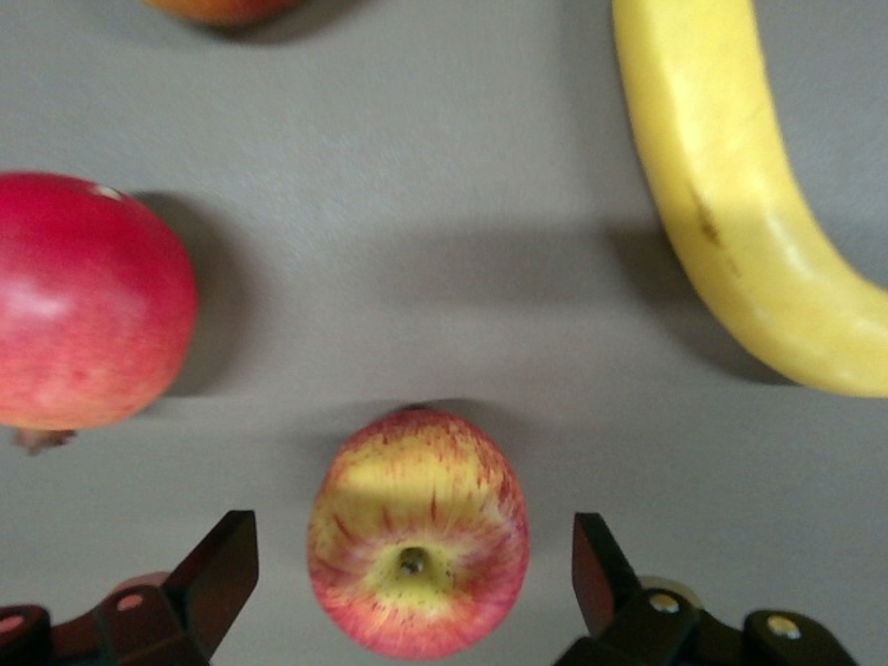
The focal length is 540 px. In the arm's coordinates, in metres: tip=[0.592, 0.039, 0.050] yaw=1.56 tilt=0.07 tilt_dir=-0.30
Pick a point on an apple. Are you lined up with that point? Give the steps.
Apple: at (421, 540)
Spot straight below the gripper: (414, 542)
Gap right in the picture ≈ 0.003 m
Gap up in the picture ≈ 0.004 m
Picture right, in the arm's axes = (cos(yaw), sin(yaw)) = (cos(1.56), sin(1.56)) = (0.011, 1.000)
Picture up, in the arm's axes = (-sin(yaw), cos(yaw)) = (-1.000, 0.011)
Move = gap right × picture right + gap up × picture up = 0.003 × (0.011, 1.000) + 0.004 × (-1.000, 0.011) = (-0.004, 0.003) m
New position = tip + move = (0.592, 0.039) + (-0.004, 0.003) = (0.588, 0.042) m
Distance to move = √((-0.004)² + 0.003²) = 0.005 m
Lined up (within 0.02 m)? 0.005 < 0.02, so yes
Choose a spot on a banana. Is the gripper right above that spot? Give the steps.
Banana: at (754, 250)
Spot straight below the gripper: (414, 542)
Gap right in the picture ≈ 0.105 m
Gap up in the picture ≈ 0.086 m
Picture right, in the arm's axes = (cos(yaw), sin(yaw)) = (cos(1.56), sin(1.56)) = (0.011, 1.000)
Picture up, in the arm's axes = (-sin(yaw), cos(yaw)) = (-1.000, 0.011)
Move = gap right × picture right + gap up × picture up = 0.105 × (0.011, 1.000) + 0.086 × (-1.000, 0.011) = (-0.085, 0.106) m
New position = tip + move = (0.592, 0.039) + (-0.085, 0.106) = (0.507, 0.145) m
Distance to move = √((-0.085)² + 0.106²) = 0.136 m
Lined up (within 0.02 m)? 0.136 ≥ 0.02, so no
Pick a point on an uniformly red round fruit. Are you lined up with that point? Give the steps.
Uniformly red round fruit: at (97, 276)
Spot straight below the gripper: (414, 542)
Gap right in the picture ≈ -0.083 m
Gap up in the picture ≈ 0.083 m
Picture right, in the arm's axes = (cos(yaw), sin(yaw)) = (cos(1.56), sin(1.56)) = (0.011, 1.000)
Picture up, in the arm's axes = (-sin(yaw), cos(yaw)) = (-1.000, 0.011)
Move = gap right × picture right + gap up × picture up = -0.083 × (0.011, 1.000) + 0.083 × (-1.000, 0.011) = (-0.084, -0.082) m
New position = tip + move = (0.592, 0.039) + (-0.084, -0.082) = (0.508, -0.043) m
Distance to move = √((-0.084)² + (-0.082)²) = 0.117 m
Lined up (within 0.02 m)? 0.117 ≥ 0.02, so no
